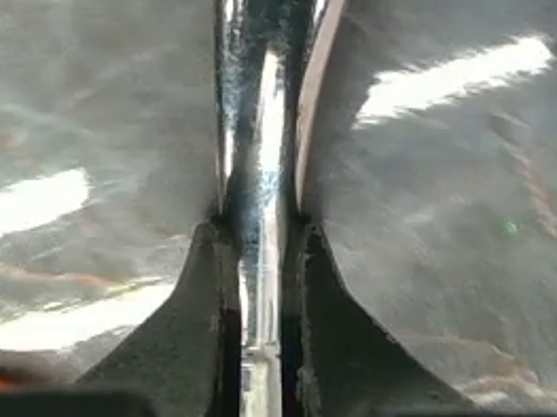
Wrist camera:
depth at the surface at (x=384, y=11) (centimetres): 11.6
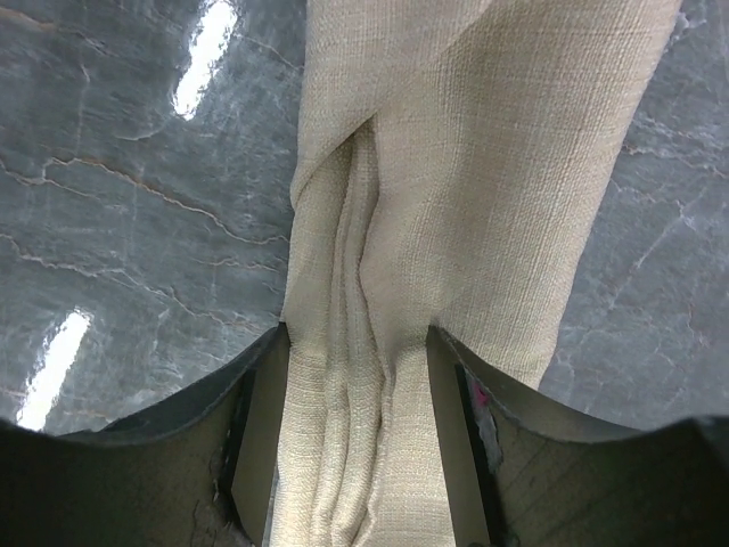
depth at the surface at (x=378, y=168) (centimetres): 12.8
